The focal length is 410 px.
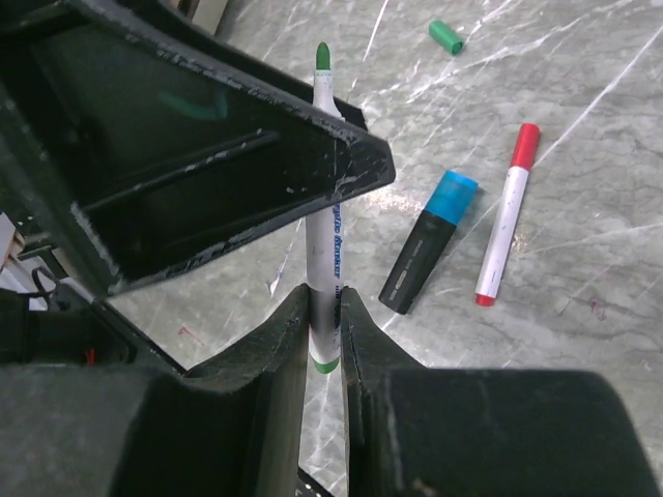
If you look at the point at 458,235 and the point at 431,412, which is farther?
the point at 458,235

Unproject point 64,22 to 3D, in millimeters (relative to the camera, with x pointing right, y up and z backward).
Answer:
(-62, 51, -91)

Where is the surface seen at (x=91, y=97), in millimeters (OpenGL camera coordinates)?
(-61, 37, -99)

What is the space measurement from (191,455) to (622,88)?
30.4 centimetres

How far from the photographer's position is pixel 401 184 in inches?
12.40

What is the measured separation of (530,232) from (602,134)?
0.073 meters

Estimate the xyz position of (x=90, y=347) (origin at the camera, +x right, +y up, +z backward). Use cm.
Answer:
(-29.4, -11.9, -47.7)

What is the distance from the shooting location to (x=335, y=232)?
0.130 meters

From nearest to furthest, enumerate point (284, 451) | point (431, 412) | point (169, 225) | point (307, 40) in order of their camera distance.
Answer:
1. point (431, 412)
2. point (284, 451)
3. point (169, 225)
4. point (307, 40)

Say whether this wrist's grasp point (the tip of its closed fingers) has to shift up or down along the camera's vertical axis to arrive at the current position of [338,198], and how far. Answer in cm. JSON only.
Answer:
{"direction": "up", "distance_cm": 3.3}

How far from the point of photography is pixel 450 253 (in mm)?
286

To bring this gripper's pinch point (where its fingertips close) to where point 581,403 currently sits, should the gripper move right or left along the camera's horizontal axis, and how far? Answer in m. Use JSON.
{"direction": "right", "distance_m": 0.025}

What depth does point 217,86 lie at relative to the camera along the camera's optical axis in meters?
0.105

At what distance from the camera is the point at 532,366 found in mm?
247

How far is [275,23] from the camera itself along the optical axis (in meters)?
0.423

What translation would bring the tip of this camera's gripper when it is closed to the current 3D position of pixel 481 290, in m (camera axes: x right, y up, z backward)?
(0.096, -0.009, -0.110)

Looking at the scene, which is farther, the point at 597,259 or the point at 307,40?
the point at 307,40

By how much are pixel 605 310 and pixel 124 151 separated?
0.830ft

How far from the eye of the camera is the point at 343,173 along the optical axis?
0.121 m

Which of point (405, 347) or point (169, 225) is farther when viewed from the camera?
point (405, 347)

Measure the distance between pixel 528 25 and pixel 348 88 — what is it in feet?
0.481

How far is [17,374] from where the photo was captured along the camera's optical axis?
3.5 cm

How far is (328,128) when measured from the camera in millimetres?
115

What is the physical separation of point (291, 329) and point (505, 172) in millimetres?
226

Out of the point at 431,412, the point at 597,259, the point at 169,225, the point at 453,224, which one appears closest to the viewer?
the point at 431,412

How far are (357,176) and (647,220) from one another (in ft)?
0.664

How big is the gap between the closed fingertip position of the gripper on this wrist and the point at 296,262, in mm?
208
